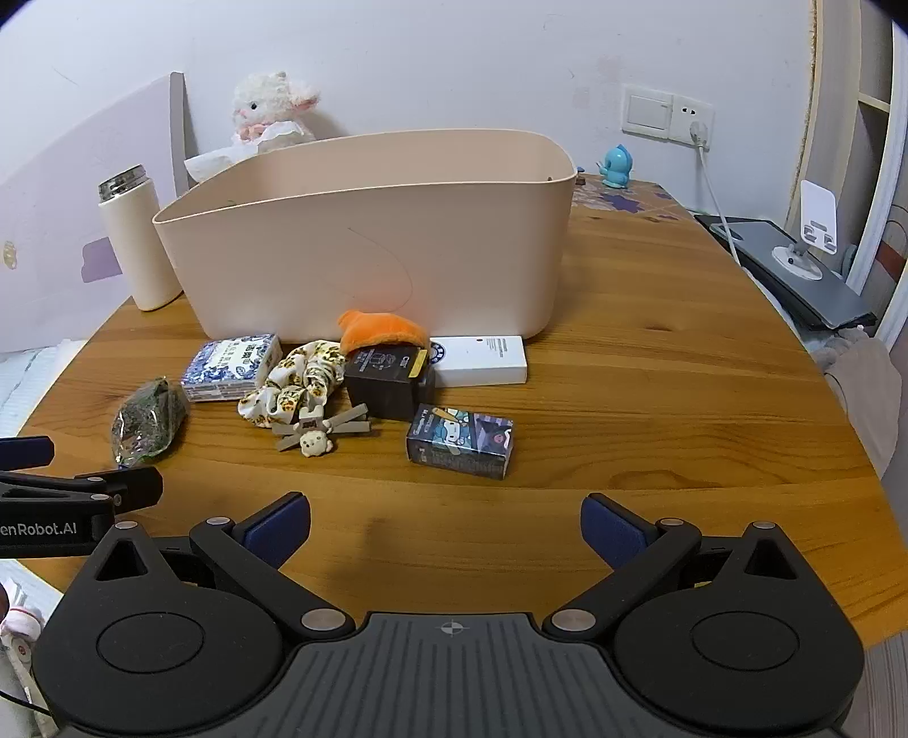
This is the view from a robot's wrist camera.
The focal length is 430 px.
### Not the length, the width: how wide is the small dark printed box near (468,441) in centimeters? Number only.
2.8

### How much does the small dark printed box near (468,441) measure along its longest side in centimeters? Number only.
4.8

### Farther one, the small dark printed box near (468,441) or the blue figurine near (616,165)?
blue figurine

